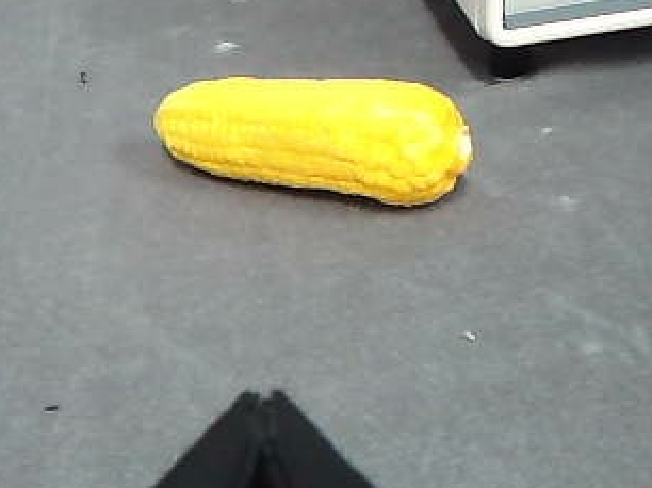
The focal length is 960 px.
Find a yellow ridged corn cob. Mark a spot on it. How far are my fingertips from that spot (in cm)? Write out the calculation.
Where the fingertips would meet: at (268, 461), depth ~ 12.3 cm
Yellow ridged corn cob: at (388, 141), depth ~ 34.2 cm
Forward = object depth - fingertip depth = 34.2 - 12.3 = 21.9 cm
Right of the fingertips ~ 4.4 cm
Down from the fingertips ~ -6.1 cm
Distance = sqrt(forward**2 + right**2 + down**2) = sqrt(21.9**2 + 4.4**2 + (-6.1)**2) = 23.2 cm
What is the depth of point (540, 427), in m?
0.27
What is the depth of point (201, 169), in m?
0.40
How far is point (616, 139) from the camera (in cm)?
38.5
